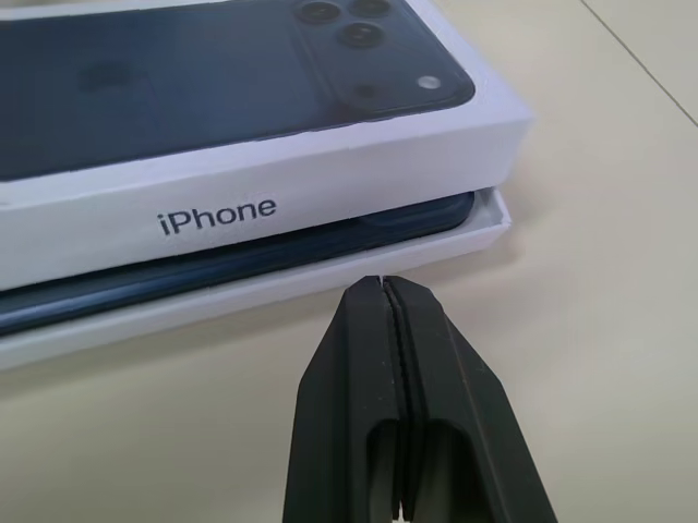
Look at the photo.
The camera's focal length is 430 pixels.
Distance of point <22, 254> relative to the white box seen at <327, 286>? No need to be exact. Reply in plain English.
The 3D distance between the white box seen at <327, 286> and point <22, 254> comes to 3 inches.

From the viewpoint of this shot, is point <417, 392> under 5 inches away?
yes

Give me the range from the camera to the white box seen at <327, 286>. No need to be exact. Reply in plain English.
The white box seen at <327, 286> has a depth from the camera of 5 inches.

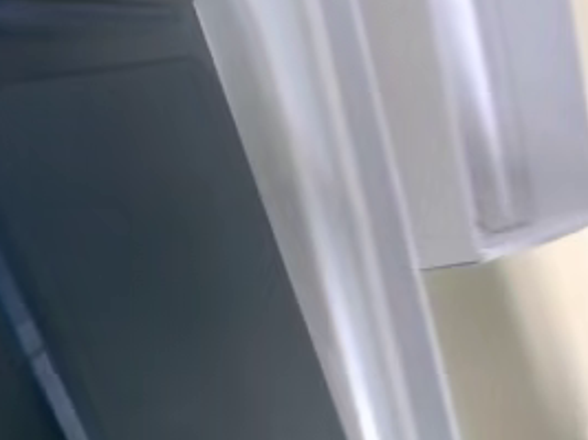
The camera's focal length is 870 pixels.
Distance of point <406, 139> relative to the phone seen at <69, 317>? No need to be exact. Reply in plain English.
The 3D distance between the phone seen at <69, 317> and point <406, 139> comes to 5 inches.

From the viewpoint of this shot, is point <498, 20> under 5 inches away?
no

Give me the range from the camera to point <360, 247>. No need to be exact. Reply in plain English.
Point <360, 247> has a depth from the camera of 7 inches.

